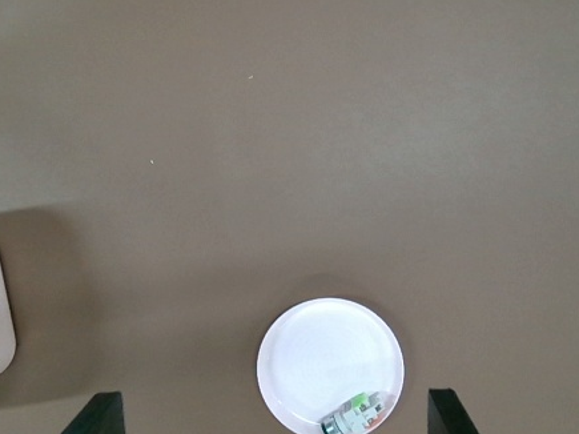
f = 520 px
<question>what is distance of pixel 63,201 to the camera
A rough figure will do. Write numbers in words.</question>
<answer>Sixty-nine centimetres.</answer>
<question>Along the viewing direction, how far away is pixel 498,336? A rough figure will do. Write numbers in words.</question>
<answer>Sixty-four centimetres.</answer>
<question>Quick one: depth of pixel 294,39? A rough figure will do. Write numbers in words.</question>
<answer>Sixty-five centimetres.</answer>
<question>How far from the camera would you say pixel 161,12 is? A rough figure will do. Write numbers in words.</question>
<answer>Sixty-six centimetres.</answer>
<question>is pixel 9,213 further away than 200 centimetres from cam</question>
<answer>No.</answer>
